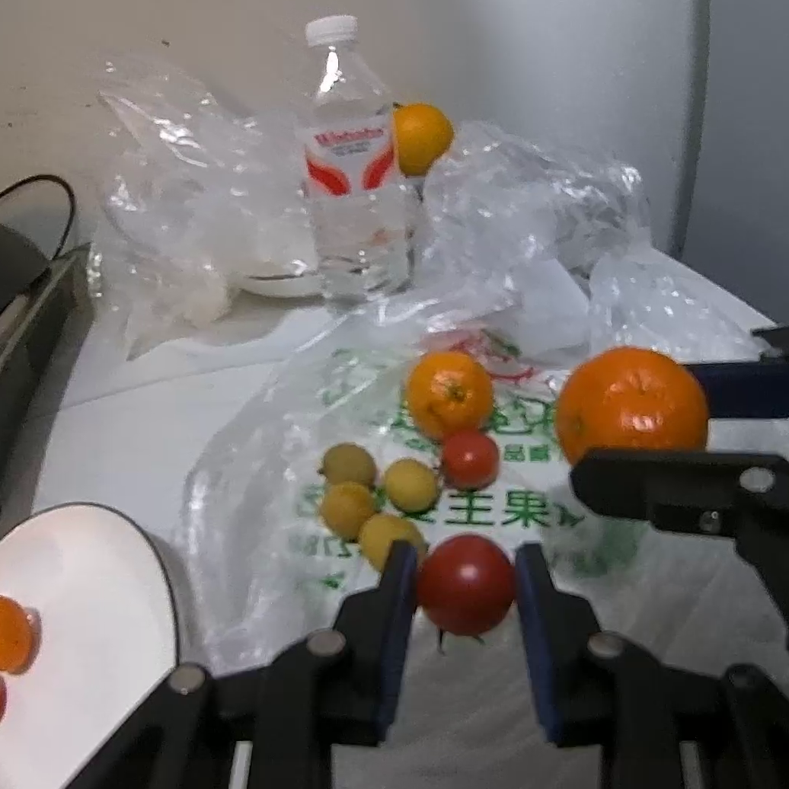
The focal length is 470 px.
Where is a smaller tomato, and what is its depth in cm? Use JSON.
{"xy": [471, 458], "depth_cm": 21.2}
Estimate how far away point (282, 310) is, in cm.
36.2
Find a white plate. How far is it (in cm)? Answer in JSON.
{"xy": [86, 551], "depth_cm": 17.1}
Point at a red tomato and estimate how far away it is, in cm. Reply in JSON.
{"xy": [467, 583], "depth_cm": 10.7}
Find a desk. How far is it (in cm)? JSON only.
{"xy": [124, 384], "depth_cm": 30.1}
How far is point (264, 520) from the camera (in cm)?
19.6
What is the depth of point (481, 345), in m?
0.246
